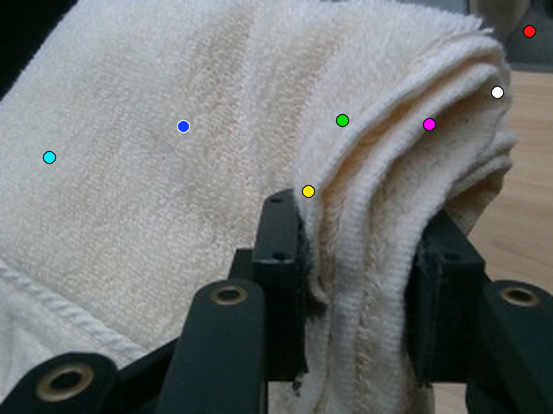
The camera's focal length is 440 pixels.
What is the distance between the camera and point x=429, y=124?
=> In this image, the depth of point x=429, y=124 is roughly 0.080 metres.
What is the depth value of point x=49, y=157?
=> The estimated depth of point x=49, y=157 from the camera is 0.138 metres.
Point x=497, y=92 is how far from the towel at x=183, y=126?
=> Between the towel at x=183, y=126 and point x=497, y=92, the distance is 0.068 metres.
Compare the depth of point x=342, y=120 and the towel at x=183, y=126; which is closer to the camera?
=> Weighing point x=342, y=120 against the towel at x=183, y=126 for camera distance, the nearer is point x=342, y=120.
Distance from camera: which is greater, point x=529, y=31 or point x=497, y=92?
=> Comparing point x=497, y=92 and point x=529, y=31, the more distant object is point x=529, y=31.
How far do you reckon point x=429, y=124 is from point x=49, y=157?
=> A string stretched from point x=429, y=124 to point x=49, y=157 would measure 0.113 metres.
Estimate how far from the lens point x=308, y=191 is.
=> The camera depth at point x=308, y=191 is 0.081 metres.
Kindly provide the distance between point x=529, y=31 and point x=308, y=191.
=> The actual distance between point x=529, y=31 and point x=308, y=191 is close to 1.911 metres.
